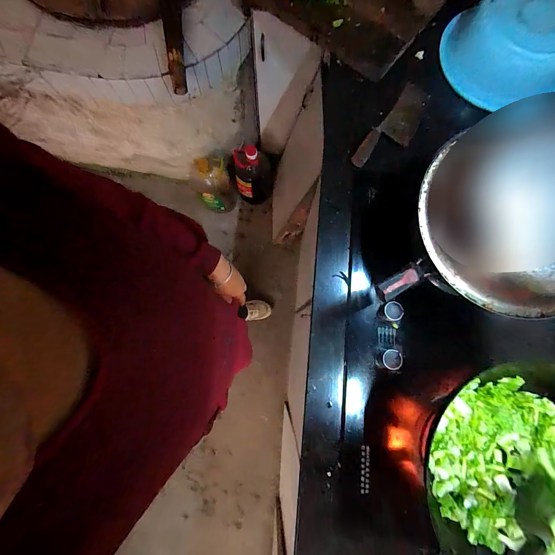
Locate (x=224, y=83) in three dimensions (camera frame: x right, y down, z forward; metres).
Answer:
(-0.162, -0.587, 0.859)

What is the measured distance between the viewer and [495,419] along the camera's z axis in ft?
1.541

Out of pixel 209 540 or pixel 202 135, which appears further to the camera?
pixel 209 540

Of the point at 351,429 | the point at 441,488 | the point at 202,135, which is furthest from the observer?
the point at 202,135

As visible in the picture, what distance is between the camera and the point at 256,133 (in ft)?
3.932

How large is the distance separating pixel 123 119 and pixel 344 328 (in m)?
0.975

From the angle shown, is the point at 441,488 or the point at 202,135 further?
the point at 202,135

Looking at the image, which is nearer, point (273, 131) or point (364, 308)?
point (364, 308)

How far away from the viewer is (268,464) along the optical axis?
1250 mm

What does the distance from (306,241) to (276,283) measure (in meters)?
0.262

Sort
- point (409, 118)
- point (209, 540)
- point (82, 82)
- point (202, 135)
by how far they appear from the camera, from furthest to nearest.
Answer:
point (209, 540) > point (202, 135) > point (82, 82) > point (409, 118)

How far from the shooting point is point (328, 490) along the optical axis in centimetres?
53.0

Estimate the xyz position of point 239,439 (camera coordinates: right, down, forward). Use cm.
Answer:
(-17.2, 73.7, 128.6)

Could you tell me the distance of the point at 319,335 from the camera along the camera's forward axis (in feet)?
1.968

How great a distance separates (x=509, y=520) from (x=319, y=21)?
1.052 metres

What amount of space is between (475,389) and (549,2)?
804mm

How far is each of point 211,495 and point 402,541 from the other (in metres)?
0.924

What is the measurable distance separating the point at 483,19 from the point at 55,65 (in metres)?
1.015

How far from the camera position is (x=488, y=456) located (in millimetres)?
458

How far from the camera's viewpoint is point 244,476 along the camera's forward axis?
124.8 cm

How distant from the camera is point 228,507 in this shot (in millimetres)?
1201

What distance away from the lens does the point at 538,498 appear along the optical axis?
44.9 centimetres

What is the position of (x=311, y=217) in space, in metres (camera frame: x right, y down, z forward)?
(0.154, -0.275, 1.296)
